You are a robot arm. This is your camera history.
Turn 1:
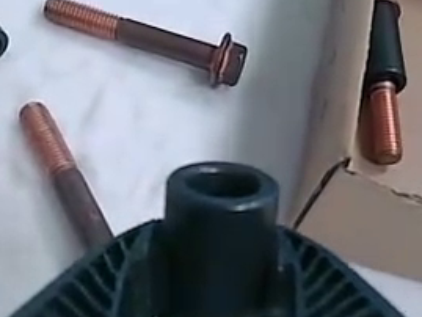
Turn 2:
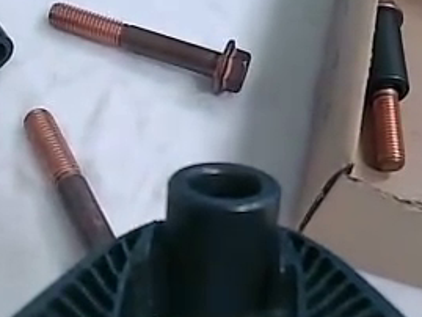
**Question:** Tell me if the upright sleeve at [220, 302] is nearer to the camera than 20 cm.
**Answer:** Yes

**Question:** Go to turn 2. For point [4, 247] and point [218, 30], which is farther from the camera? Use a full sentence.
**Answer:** Between point [4, 247] and point [218, 30], the one lying at greater depth is point [218, 30].

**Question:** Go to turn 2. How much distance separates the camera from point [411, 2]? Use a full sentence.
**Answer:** Seen from the camera, point [411, 2] lies at a depth of 30.3 cm.

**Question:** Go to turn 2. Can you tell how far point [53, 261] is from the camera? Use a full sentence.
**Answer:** Point [53, 261] lies at roughly 21.4 cm from the camera.

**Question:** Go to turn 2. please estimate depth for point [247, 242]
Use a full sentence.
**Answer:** Point [247, 242] lies at roughly 11.9 cm from the camera.

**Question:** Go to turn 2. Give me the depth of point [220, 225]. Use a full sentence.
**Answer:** From the lens, point [220, 225] is about 11.7 cm away.

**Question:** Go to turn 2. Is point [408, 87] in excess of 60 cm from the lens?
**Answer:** No

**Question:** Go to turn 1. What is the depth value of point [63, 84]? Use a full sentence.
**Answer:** The camera sees point [63, 84] at a depth of 24.8 cm.

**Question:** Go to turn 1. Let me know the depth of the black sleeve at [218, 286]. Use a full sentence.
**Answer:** The depth of the black sleeve at [218, 286] is 12.4 cm.

